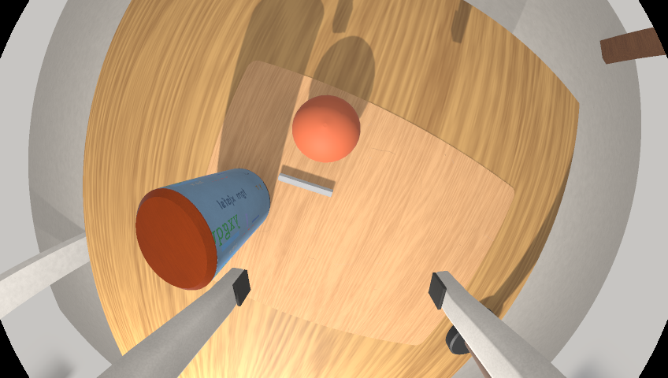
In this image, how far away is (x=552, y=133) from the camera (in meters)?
0.21

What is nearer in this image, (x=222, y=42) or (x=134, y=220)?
(x=222, y=42)

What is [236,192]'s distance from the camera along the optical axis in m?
0.15

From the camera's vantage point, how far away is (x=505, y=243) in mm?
234

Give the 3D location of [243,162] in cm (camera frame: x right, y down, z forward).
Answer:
(-9.3, -2.7, 21.4)

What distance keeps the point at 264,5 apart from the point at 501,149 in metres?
0.32

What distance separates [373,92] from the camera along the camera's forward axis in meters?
0.20

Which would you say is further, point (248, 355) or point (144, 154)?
point (248, 355)

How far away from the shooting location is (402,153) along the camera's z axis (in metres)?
0.21

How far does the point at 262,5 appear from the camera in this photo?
18.2 cm

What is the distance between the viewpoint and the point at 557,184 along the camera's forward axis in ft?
0.72

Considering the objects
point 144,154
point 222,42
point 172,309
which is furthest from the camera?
point 172,309

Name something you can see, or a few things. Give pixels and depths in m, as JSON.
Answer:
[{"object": "ball", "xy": [326, 128], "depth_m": 0.153}, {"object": "can", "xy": [199, 224], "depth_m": 0.100}]

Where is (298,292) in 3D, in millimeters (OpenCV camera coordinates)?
(-41, 122, 241)

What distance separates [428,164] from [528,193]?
0.17 metres

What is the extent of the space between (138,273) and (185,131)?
0.25 meters

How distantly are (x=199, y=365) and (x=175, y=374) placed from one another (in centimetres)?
42.1

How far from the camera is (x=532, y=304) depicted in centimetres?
122.1
